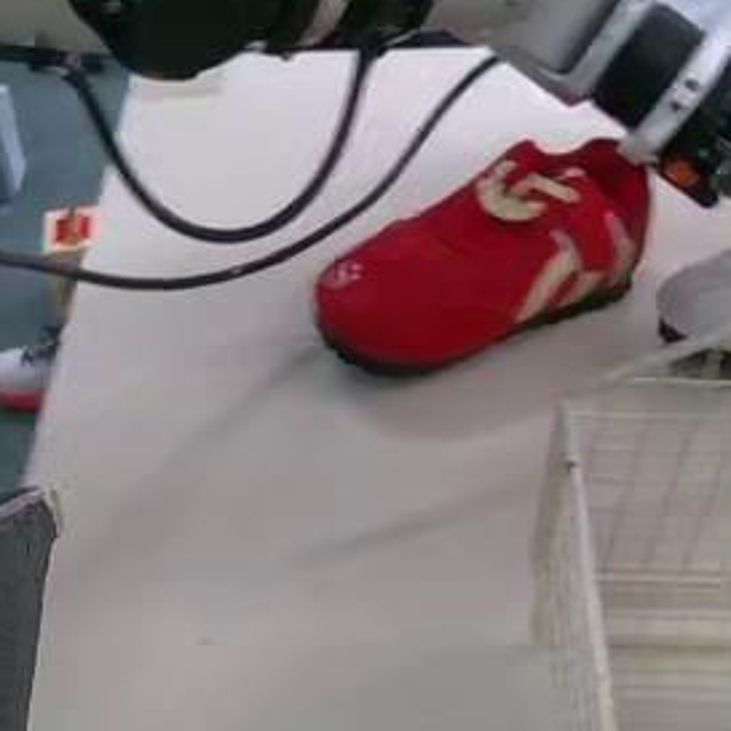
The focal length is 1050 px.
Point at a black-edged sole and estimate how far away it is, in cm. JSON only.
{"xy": [354, 360], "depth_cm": 42.8}
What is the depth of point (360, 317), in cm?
41.8
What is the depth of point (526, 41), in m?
0.40
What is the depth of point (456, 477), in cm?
40.2
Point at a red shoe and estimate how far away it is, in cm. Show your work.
Position in the image: (534, 245)
Opposite edges: (318, 318), (648, 192)
Apparent size = √((648 - 318)² + (318 - 192)²) = 353 px
Actual size ≈ 14.9 cm
Distance = focal length × actual size / apparent size = 1050 × 14.9 / 353 = 44.3 cm
